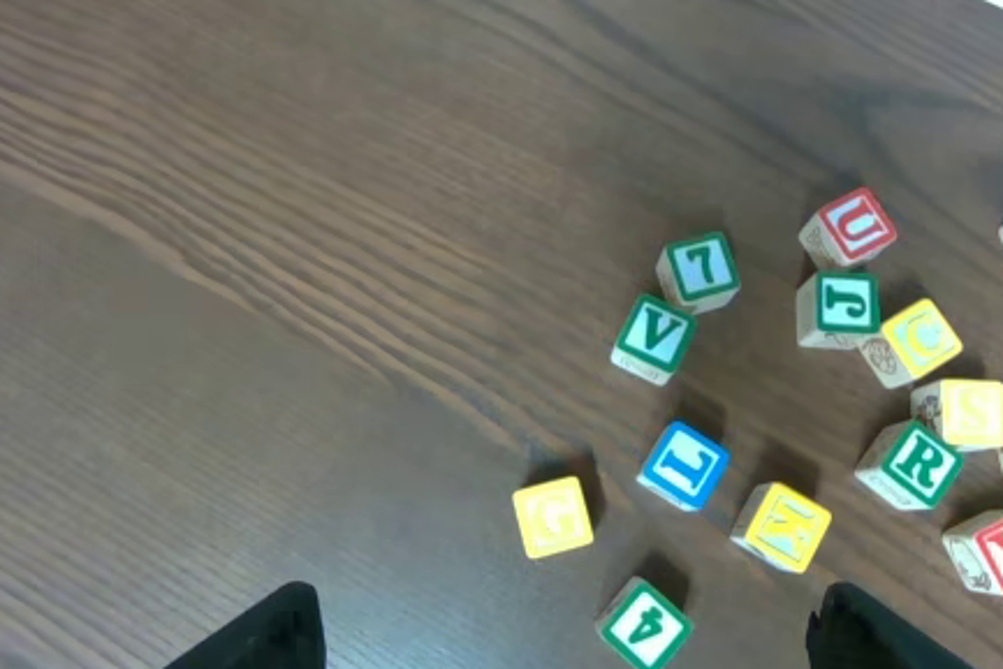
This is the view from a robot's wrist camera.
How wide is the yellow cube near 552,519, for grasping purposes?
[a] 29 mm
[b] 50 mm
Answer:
[a]
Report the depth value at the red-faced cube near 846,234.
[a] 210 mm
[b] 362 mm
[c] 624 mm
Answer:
[b]
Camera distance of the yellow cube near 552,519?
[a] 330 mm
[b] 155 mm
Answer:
[a]
